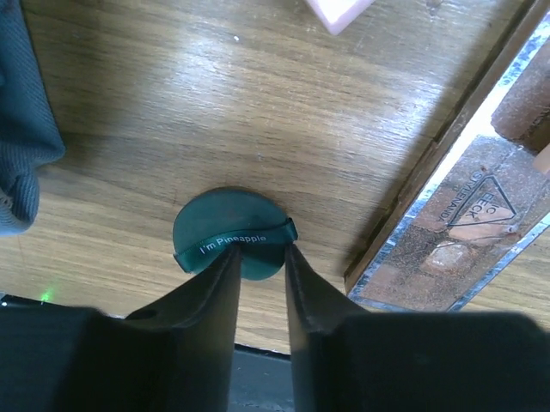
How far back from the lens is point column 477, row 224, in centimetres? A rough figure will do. About 13 centimetres
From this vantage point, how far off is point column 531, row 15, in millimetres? About 85 millimetres
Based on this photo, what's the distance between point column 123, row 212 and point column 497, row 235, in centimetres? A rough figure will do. About 15 centimetres
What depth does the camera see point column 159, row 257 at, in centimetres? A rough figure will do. About 16 centimetres
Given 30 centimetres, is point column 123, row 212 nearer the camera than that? Yes
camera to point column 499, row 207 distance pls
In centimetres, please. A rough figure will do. About 12 centimetres
